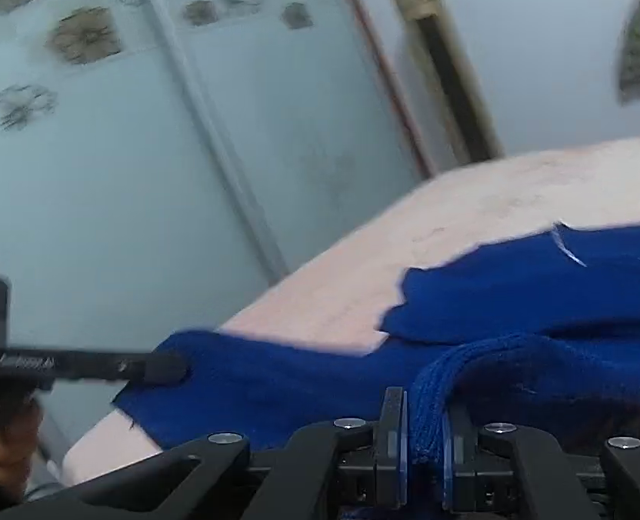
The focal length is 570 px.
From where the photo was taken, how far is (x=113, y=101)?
1173 mm

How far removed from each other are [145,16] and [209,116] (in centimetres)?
29.9

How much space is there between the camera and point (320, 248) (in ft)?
5.124

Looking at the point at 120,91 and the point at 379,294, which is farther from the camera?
the point at 120,91

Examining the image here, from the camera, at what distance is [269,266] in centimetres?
140.9

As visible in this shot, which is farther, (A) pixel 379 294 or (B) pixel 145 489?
(A) pixel 379 294

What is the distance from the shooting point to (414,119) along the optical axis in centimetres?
192.4

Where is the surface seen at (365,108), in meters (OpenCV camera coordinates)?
(0.136, -0.485, 1.799)

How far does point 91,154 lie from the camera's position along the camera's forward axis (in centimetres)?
112.9

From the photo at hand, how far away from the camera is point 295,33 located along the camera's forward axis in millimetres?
1595

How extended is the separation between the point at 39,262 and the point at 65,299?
8.8cm

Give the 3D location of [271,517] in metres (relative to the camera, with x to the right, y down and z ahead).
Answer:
(-0.007, 0.032, 0.068)

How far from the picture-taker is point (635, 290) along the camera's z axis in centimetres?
43.2

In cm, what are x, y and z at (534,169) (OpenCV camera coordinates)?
(36.2, -15.7, 92.4)

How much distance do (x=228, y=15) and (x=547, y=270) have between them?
46.88 inches

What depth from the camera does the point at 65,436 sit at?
1013 millimetres

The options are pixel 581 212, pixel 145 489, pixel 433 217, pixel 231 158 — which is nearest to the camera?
pixel 145 489

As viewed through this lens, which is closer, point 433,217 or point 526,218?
point 526,218

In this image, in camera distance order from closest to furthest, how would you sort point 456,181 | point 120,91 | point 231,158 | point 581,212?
point 581,212 < point 456,181 < point 120,91 < point 231,158

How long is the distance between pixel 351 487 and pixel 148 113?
4.170ft

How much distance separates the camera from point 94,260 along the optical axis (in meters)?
1.111

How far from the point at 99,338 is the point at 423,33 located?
3.737ft

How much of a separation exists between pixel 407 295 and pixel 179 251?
753 millimetres
